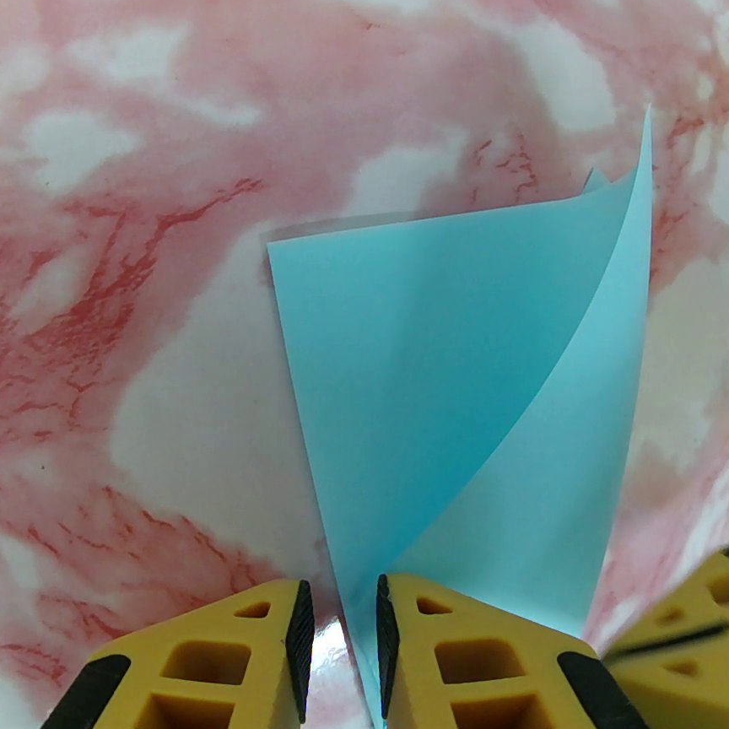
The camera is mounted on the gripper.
Relative to the end effector, the partly light-blue paper at column 465, row 355 falls on the right.
The along-axis distance from the fingertips to the partly light-blue paper at column 465, row 355 works out to 3 cm.
On the wrist cam picture, the partly light-blue paper at column 465, row 355 is away from where the fingers aim, vertically, by 3 cm up.
